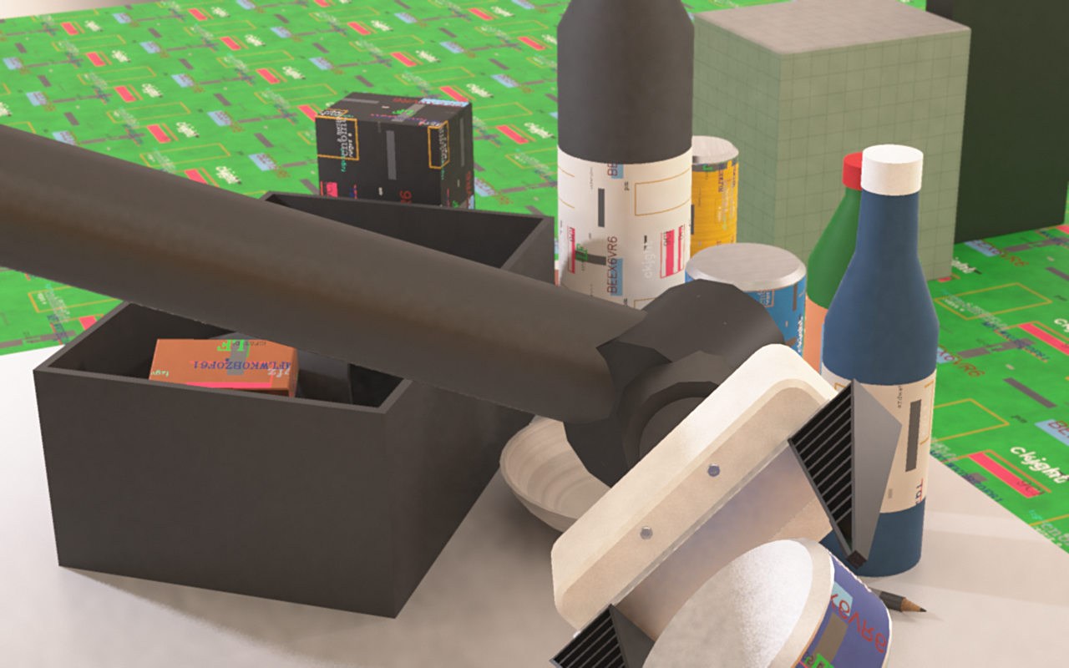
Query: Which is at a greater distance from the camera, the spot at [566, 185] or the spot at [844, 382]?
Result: the spot at [566, 185]
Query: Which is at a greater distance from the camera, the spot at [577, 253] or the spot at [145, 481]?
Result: the spot at [577, 253]
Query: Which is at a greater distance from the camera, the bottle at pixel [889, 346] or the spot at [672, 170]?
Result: the spot at [672, 170]
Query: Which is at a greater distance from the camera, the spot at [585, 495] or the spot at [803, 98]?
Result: the spot at [803, 98]
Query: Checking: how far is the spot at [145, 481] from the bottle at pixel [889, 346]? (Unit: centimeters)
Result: about 39.8 cm
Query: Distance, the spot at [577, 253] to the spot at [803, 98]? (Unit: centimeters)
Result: about 197.6 cm
